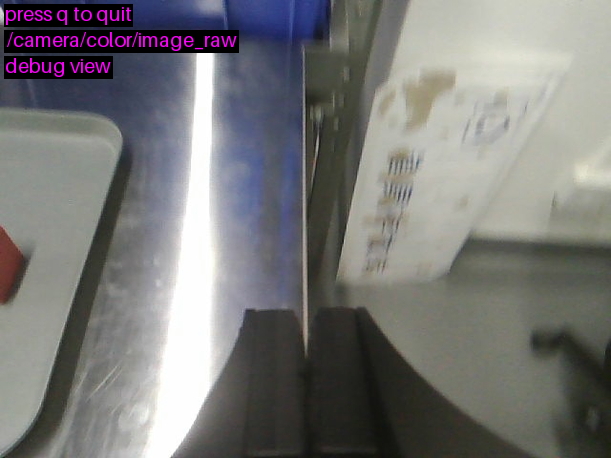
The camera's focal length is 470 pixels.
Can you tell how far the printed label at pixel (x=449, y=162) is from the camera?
Roughly 93.3 cm
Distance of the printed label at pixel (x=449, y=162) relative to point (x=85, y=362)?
Roughly 79.8 cm
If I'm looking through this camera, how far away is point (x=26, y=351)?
Roughly 26.7 cm
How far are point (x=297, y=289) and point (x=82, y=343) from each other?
Roughly 12.9 cm
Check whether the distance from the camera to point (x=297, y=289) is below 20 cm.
No
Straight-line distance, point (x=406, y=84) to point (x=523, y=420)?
Roughly 80.6 cm
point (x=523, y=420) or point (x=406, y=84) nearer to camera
Point (x=406, y=84)
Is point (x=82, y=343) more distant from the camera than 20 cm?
Yes
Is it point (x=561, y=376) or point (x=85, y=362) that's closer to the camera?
Point (x=85, y=362)
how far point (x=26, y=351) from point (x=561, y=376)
Roughly 120.3 cm
